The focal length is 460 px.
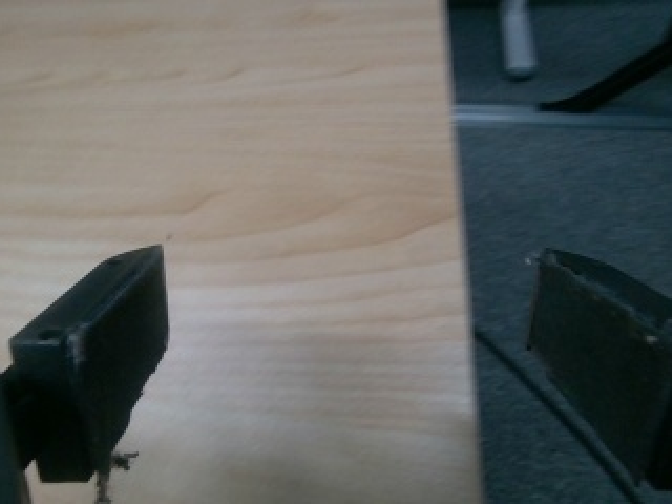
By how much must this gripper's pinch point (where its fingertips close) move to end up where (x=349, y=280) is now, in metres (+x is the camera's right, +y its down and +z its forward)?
(0.004, 0.003, 0.038)

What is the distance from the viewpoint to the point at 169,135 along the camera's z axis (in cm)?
20.9

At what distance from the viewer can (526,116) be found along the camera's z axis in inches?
51.68

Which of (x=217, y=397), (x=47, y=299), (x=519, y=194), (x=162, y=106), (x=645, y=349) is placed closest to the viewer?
(x=645, y=349)

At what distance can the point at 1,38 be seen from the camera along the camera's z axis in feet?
0.970

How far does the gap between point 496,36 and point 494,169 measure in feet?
2.389

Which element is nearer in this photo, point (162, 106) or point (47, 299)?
point (47, 299)

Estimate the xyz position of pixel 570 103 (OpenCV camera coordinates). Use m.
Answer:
(0.648, -0.412, 1.314)

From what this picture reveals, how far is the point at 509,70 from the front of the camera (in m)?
1.415

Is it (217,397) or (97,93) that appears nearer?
(217,397)

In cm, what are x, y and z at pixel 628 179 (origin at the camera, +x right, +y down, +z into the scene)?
(69.3, -17.2, 113.1)

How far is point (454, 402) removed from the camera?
12.4 centimetres

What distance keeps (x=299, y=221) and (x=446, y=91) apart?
108 millimetres

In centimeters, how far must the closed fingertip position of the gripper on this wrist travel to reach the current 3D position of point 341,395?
3.5

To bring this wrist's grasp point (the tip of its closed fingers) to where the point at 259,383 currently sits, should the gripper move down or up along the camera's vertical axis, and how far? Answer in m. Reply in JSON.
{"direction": "down", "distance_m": 0.031}

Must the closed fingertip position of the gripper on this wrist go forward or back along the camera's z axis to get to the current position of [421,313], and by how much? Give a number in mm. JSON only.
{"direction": "forward", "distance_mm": 29}

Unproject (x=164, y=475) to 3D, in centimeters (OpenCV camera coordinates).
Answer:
(-4.3, 5.7, 11.2)

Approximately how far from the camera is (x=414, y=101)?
21.8 cm

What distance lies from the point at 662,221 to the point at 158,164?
3.783 ft

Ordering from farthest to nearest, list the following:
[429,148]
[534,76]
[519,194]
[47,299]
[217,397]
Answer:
[534,76] > [519,194] > [429,148] > [47,299] > [217,397]

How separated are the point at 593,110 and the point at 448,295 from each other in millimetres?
1417

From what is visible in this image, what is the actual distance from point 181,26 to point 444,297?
0.835ft

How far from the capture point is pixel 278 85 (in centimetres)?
23.4

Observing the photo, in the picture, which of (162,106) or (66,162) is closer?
(66,162)

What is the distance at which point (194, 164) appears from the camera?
0.637ft

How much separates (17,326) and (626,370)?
165 millimetres

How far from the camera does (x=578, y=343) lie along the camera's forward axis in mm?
83
